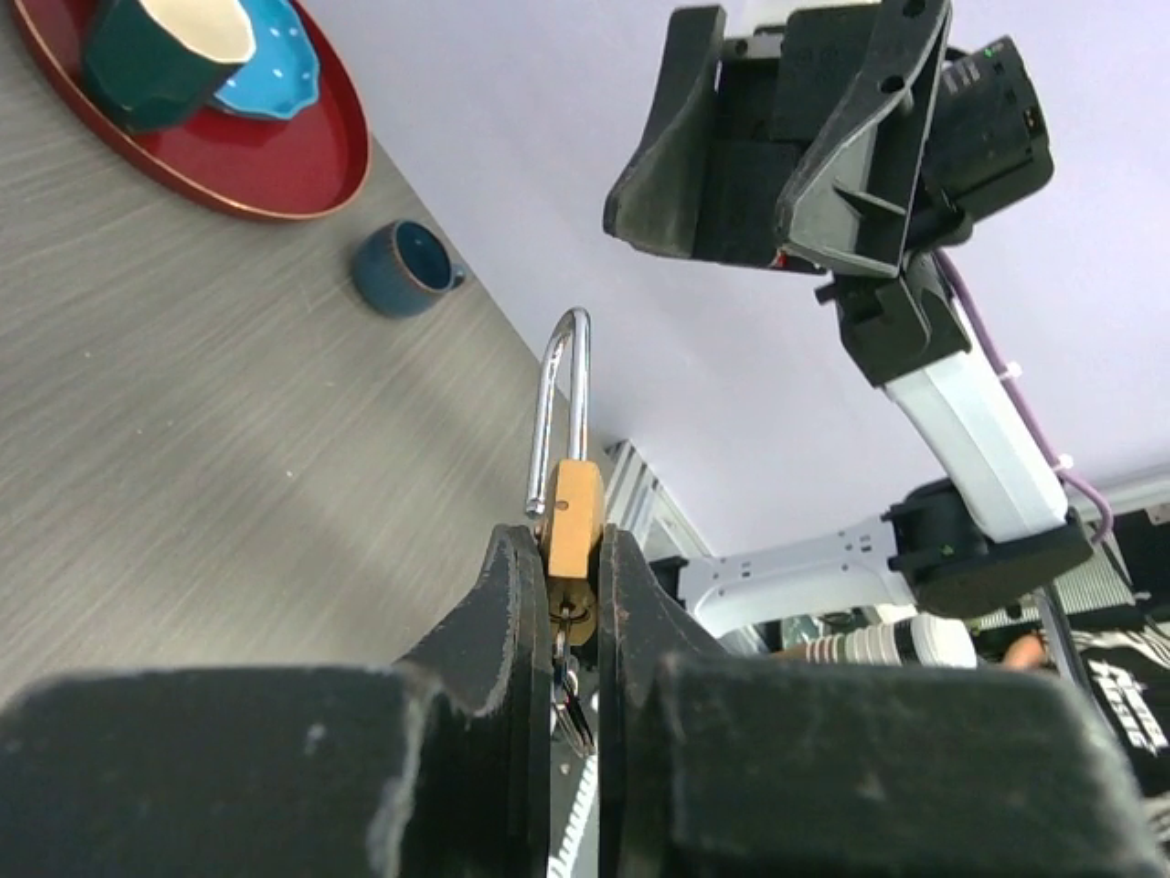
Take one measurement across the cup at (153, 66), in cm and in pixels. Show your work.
Actual size ≈ 10.8 cm
Endpoints: (83, 66), (240, 66)
Apparent size = 240 − 83 = 157 px
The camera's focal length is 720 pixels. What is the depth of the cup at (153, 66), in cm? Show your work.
Depth = focal length × actual size / apparent size = 720 × 10.8 / 157 = 49.5 cm
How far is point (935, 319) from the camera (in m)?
0.381
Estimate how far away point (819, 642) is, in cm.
99.8
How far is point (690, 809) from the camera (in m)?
0.035
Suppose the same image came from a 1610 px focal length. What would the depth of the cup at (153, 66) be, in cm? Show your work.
Depth = focal length × actual size / apparent size = 1610 × 10.8 / 157 = 110.8 cm
